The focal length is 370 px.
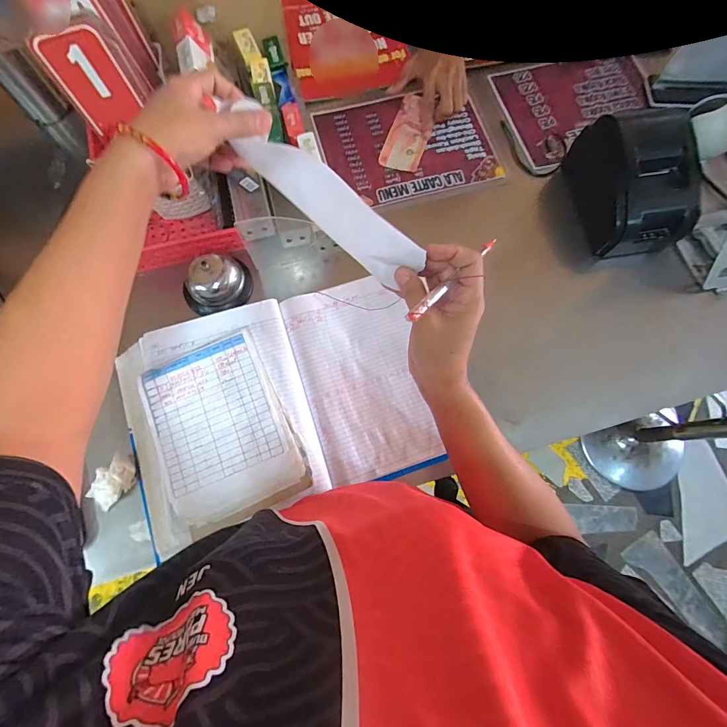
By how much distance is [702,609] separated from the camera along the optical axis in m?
1.210

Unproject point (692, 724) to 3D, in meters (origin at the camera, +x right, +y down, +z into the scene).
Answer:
(0.132, 0.145, 0.149)

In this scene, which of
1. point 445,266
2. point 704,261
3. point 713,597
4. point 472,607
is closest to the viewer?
point 472,607

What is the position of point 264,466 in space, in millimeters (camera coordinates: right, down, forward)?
(-116, 119, 430)

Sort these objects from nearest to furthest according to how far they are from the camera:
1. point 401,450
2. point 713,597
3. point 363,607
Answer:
1. point 363,607
2. point 401,450
3. point 713,597

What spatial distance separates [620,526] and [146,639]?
155.3 cm

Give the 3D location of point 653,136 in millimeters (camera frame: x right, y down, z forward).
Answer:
(407, -318, 519)

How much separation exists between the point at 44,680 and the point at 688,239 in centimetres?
85.7

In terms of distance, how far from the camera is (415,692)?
168 millimetres

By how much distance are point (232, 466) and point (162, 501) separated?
9.3 centimetres

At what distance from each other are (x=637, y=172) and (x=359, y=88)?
47.5 cm

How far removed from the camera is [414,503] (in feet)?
0.965

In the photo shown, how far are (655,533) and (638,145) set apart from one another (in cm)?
136.0

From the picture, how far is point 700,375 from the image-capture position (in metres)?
0.564

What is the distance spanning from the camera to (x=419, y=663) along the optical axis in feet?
0.593

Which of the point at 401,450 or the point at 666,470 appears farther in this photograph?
the point at 666,470

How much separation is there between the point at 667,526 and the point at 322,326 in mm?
1512

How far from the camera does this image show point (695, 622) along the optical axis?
3.959 feet

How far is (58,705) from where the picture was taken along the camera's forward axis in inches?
6.29

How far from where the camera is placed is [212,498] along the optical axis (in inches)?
16.64

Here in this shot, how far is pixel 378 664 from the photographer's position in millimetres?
186

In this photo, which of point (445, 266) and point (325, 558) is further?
point (445, 266)
